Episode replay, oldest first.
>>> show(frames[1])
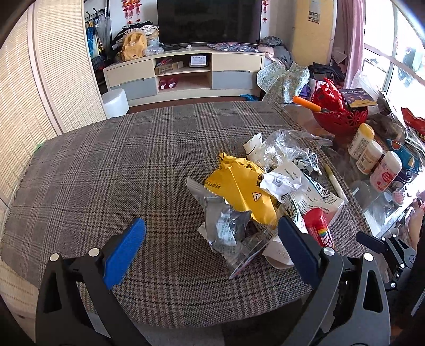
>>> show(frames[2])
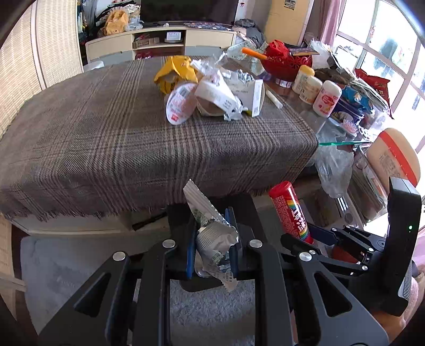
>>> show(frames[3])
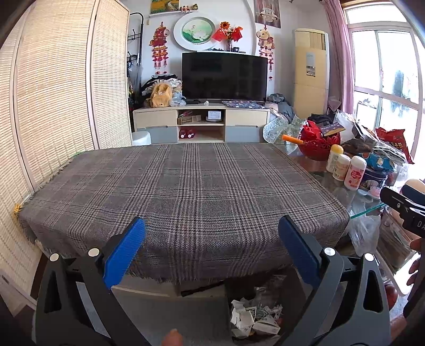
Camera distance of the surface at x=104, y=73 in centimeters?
About 73.2 centimeters
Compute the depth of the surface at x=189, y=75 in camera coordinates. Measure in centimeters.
About 172.0 centimeters
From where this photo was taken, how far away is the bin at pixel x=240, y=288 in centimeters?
About 33.1 centimeters
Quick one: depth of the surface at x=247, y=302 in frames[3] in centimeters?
About 34.2 centimeters
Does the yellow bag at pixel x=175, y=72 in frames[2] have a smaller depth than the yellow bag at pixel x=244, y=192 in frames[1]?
No
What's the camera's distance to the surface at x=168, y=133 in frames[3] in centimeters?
About 167.2 centimeters
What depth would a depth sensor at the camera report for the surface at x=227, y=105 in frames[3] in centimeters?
About 160.3 centimeters
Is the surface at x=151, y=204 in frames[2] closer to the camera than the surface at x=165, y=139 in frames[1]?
Yes
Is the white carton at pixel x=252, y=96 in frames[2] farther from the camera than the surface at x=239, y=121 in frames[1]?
No
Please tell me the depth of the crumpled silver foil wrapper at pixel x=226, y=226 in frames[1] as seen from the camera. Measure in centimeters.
About 13.8 centimeters
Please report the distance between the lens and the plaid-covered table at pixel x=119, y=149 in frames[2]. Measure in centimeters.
About 20.5 centimeters
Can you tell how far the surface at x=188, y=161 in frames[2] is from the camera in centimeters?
About 22.2 centimeters
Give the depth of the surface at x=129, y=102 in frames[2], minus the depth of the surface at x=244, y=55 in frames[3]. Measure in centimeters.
-135.1 centimeters
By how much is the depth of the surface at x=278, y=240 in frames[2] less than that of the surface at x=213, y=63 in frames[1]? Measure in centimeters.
66.0 centimeters
